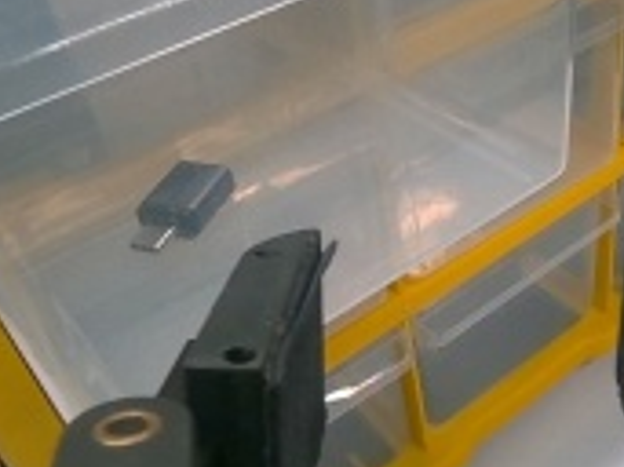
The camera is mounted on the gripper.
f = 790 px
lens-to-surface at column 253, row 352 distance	0.079 meters
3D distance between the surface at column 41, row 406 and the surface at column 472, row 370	0.195 meters
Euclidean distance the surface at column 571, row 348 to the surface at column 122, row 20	0.331 meters
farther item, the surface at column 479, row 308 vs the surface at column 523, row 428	the surface at column 523, row 428
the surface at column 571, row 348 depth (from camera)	0.375 meters
